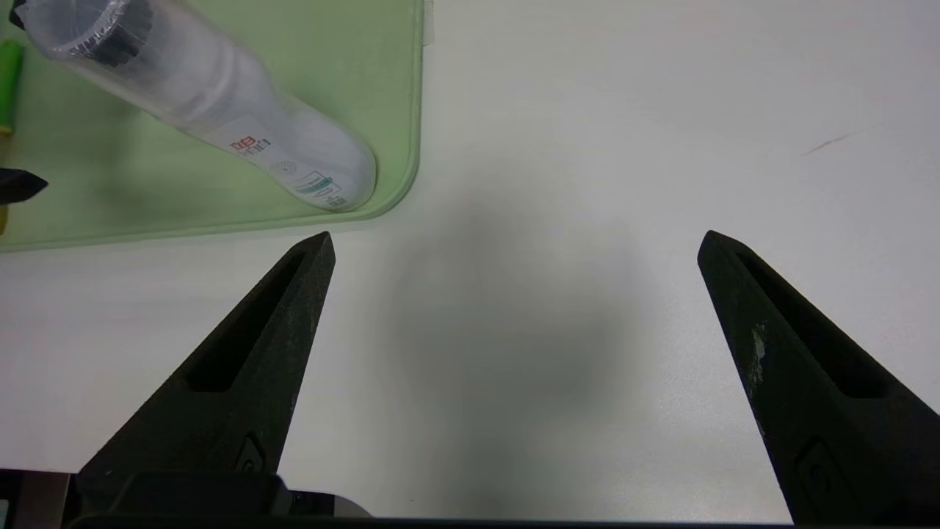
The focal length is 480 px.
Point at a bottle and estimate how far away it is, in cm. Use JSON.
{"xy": [142, 46], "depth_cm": 13.7}
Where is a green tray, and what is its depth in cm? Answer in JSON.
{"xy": [145, 184], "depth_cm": 31.3}
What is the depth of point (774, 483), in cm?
19.2
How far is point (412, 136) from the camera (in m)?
0.263
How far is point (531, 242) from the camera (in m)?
0.238
